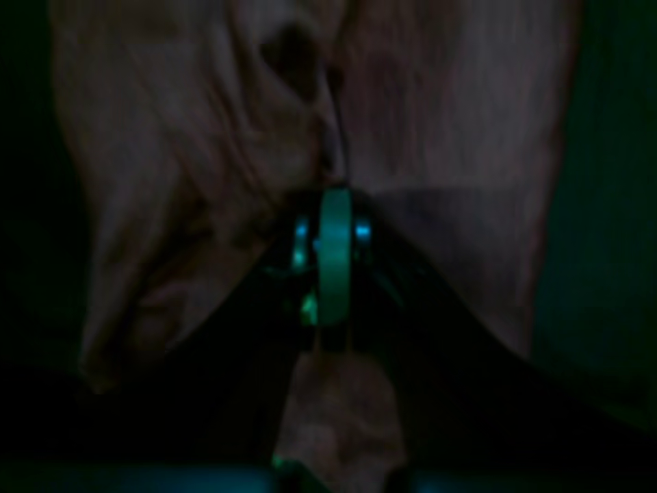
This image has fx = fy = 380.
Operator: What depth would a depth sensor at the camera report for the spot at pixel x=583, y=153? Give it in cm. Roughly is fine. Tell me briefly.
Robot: Roughly 12 cm.
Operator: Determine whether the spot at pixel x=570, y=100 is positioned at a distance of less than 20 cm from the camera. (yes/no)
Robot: yes
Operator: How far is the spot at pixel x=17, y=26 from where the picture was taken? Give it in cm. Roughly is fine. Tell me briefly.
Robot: Depth: 19 cm.
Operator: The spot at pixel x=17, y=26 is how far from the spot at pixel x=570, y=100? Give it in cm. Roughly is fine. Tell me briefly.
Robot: Just about 25 cm.
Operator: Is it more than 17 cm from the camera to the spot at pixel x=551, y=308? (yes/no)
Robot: no
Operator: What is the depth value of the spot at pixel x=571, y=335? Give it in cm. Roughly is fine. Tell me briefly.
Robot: 14 cm.
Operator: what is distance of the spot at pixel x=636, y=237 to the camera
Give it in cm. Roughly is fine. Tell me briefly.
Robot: 12 cm from the camera.
